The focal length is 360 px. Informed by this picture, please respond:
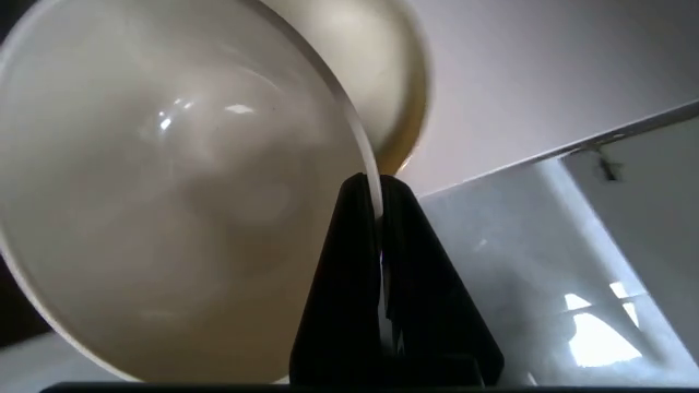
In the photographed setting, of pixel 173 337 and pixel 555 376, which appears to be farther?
pixel 555 376

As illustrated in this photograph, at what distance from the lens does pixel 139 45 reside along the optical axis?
0.494 feet

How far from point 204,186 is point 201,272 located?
4.6 cm

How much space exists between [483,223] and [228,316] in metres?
0.52

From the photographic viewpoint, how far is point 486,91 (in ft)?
0.71

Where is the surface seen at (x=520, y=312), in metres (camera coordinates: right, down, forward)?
(0.291, 0.201, 0.601)

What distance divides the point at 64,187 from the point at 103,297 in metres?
0.05

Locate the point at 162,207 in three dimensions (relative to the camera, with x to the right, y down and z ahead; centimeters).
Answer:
(-9.8, 0.7, 18.7)

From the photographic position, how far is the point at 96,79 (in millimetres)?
153

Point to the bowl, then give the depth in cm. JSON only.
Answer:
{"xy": [164, 187], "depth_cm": 18.8}

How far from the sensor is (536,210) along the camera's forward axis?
23.01 inches

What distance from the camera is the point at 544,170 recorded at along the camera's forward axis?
58.1cm

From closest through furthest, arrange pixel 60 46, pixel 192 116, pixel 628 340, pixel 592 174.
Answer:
pixel 60 46, pixel 192 116, pixel 592 174, pixel 628 340

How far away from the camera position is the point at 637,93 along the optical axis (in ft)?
0.64

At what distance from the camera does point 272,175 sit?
7.41 inches

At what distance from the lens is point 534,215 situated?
1.921ft

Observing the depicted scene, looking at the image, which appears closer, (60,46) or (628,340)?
(60,46)

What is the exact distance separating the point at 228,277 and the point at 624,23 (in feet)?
0.85
